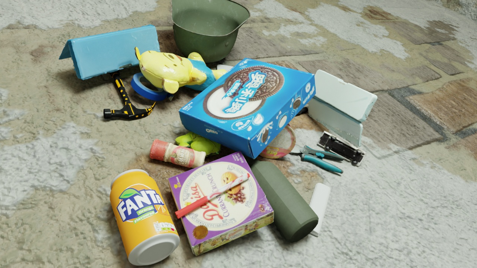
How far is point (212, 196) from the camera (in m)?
0.57
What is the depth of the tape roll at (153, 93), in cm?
83.2
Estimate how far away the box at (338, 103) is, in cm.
83.1
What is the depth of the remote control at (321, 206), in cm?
68.7
